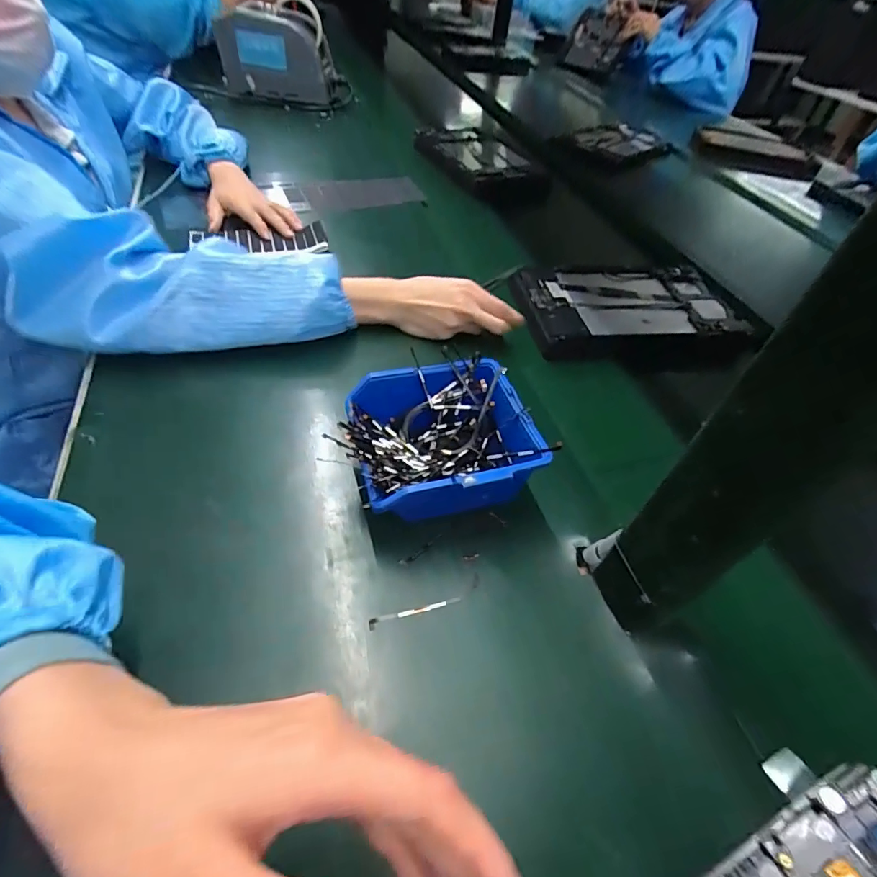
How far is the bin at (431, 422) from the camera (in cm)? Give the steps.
Opposite edges: (330, 439), (544, 439)
Physical size ≈ 16.0 cm
Apparent size = 544 - 330 = 214 px
Focal length ≈ 480 px
Depth = focal length * physical size / apparent size = 480 * 16.0 / 214 = 35.9 cm
